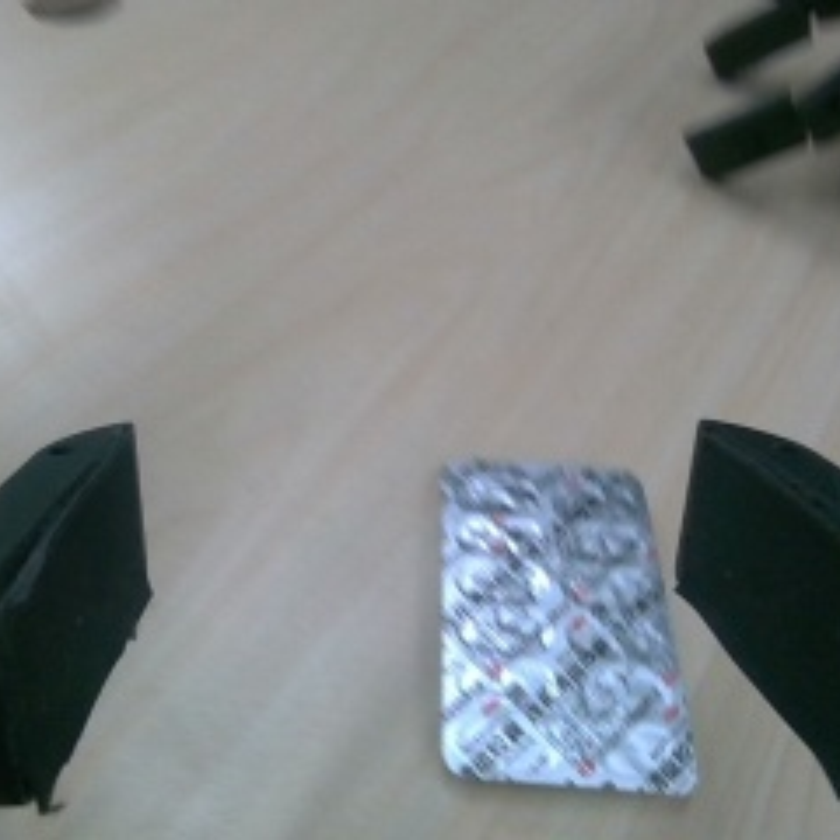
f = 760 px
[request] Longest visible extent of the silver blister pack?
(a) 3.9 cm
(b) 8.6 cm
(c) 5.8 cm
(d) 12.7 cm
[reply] (b)
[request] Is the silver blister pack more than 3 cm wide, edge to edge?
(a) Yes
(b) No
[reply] (a)
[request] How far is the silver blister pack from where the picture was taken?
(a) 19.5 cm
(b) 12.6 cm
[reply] (a)
